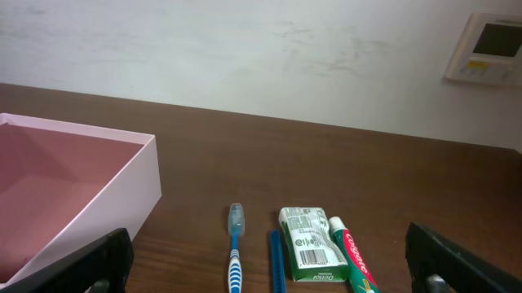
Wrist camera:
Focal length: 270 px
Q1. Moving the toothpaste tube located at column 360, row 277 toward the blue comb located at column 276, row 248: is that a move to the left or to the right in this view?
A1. left

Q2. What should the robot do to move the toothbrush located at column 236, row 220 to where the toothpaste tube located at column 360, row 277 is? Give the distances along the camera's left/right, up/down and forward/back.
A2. right 12.3 cm, down 4.2 cm, back 4.9 cm

